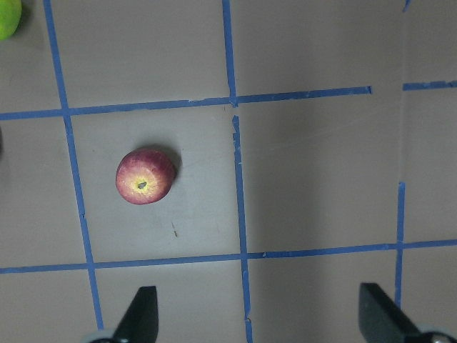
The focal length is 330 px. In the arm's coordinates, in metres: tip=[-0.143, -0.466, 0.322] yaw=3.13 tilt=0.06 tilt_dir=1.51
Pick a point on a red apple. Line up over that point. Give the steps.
Red apple: at (145, 176)
Going straight down, the gripper lands at: (241, 173)
Error right in the picture ≈ -0.124 m
Error up in the picture ≈ 0.010 m
Picture right, in the arm's axes = (cos(yaw), sin(yaw)) = (cos(3.13), sin(3.13)) = (-1.000, 0.012)
Picture up, in the arm's axes = (-sin(yaw), cos(yaw)) = (-0.012, -1.000)
Move = error right · picture right + error up · picture up = -0.124 · (-1.000, 0.012) + 0.010 · (-0.012, -1.000) = (0.124, -0.011) m
Target = tip + move = (-0.143, -0.466) + (0.124, -0.011) = (-0.019, -0.477) m
Distance to move = √(0.124² + (-0.011)²) = 0.124 m
Lined up already (within 0.02 m)? 0.124 ≥ 0.02, so no
